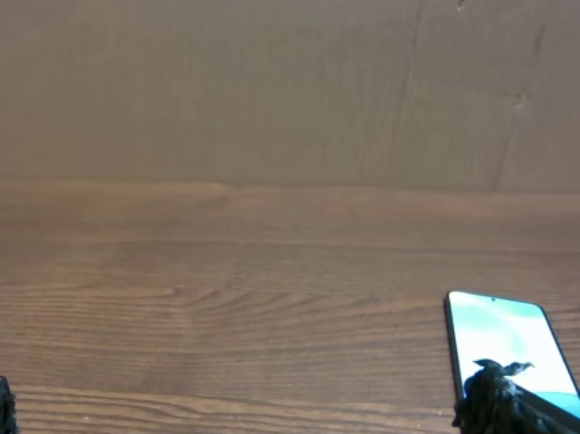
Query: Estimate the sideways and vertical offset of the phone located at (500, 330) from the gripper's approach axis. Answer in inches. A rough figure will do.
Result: 9in to the right, then 6in down.
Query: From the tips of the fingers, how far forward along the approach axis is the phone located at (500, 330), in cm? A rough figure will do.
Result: 21cm.
